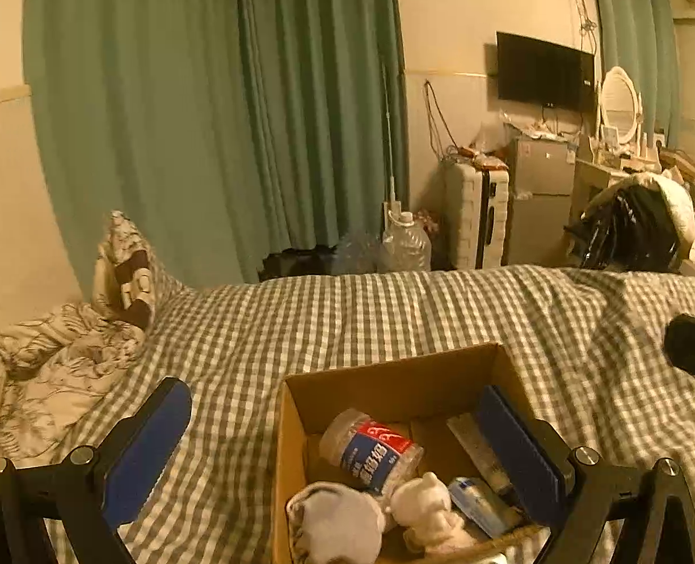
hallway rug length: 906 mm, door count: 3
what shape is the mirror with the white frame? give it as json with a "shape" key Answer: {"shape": "oval"}
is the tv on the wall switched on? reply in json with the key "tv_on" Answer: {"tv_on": false}
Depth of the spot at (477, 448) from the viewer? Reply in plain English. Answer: By my estimate, the spot at (477, 448) is 13.3 inches from the camera.
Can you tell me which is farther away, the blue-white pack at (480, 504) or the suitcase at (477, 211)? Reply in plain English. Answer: Of the pair the blue-white pack at (480, 504) and the suitcase at (477, 211), the one farther out is the suitcase.
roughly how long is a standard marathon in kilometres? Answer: about 42 km
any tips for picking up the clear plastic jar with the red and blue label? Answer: grip it gently around its sides
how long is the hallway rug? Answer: 906 mm
